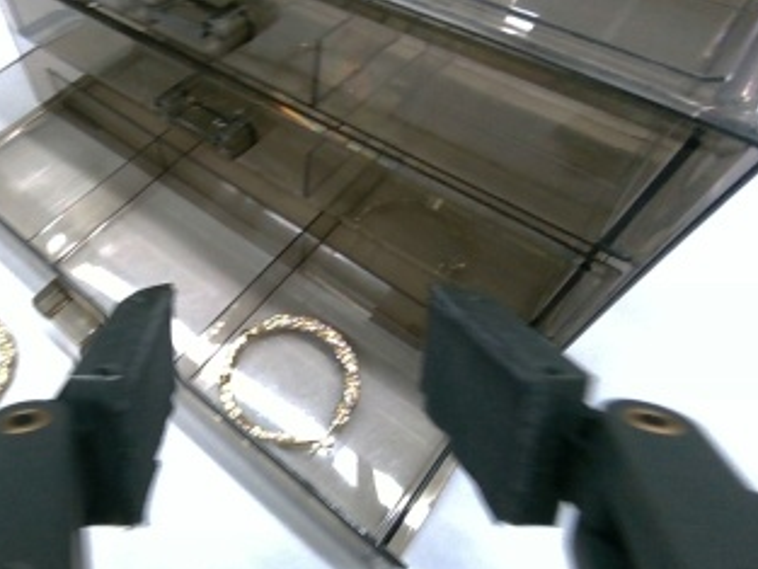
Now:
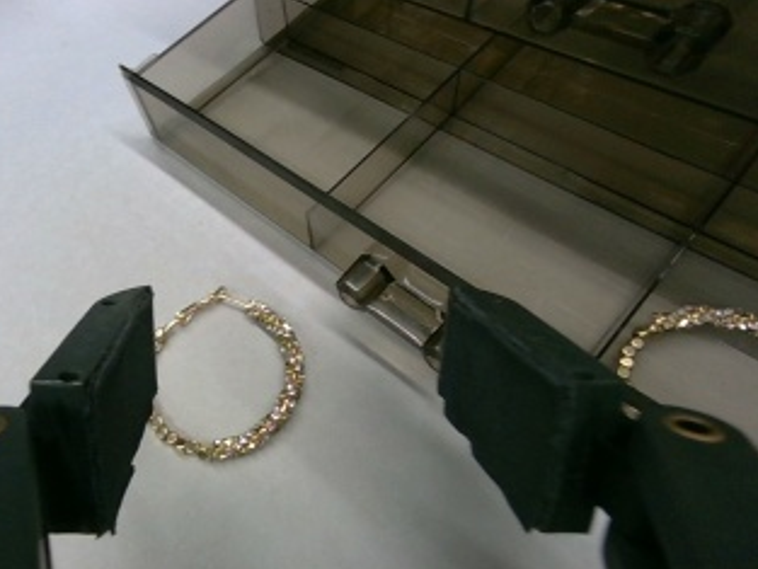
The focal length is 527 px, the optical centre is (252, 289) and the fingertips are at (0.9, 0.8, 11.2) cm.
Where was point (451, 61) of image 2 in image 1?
[151, 132]
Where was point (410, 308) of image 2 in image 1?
[77, 319]
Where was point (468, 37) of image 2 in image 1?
[155, 118]
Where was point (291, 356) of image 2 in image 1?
[5, 354]
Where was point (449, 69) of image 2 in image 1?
[150, 137]
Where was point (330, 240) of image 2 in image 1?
[41, 270]
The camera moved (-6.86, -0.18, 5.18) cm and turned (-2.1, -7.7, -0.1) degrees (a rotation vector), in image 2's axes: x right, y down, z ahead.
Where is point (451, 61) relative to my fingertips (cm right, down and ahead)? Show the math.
Match in image 1: (151, 132)
Lens distortion: small
Without the rotation = (151, 132) rotated by (2.1, 7.7, 0.1) degrees = (223, 113)
Disparity in x = 223 - 451 = -228 px
Pixels from centre = 223 - 252 = -29 px
Depth = (focal length · move right - pixels from centre · move ahead) / disparity = (527 · (-6.86) - (-29) · 5.18) / (-228) = (-3615.22 - (-150.22)) / (-228) = -3465 / (-228) = 15.2 cm
Right of the camera = (x - centre x) · depth / focal length = (451 - 252) · 15.2 / 527 = 5.7 cm
Down from the camera = (y - centre y) · depth / focal length = (61 - 289) · 15.2 / 527 = -6.6 cm
From the fingertips = (right, down, depth) - fingertips = (5.7, -6.6, 15.2) - (0.9, 0.8, 11.2) = (4.8, -7.4, 4.0) cm
Between the fingers? no
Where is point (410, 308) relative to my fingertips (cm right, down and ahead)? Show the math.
Match in image 1: (77, 319)
Lens distortion: small
Without the rotation = (77, 319) rotated by (2.1, 7.7, 0.1) degrees = (153, 299)
Disparity in x = 153 - 410 = -257 px
Pixels from centre = 153 - 252 = -99 px
Depth = (focal length · move right - pixels from centre · move ahead) / disparity = (527 · (-6.86) - (-99) · 5.18) / (-257) = (-3615.22 - (-512.82)) / (-257) = -3102.4 / (-257) = 12.1 cm
Right of the camera = (x - centre x) · depth / focal length = (410 - 252) · 12.1 / 527 = 3.6 cm
Down from the camera = (y - centre y) · depth / focal length = (308 - 289) · 12.1 / 527 = 0.4 cm
From the fingertips = (right, down, depth) - fingertips = (3.6, 0.4, 12.1) - (0.9, 0.8, 11.2) = (2.7, -0.4, 0.9) cm
Between the fingers? maybe
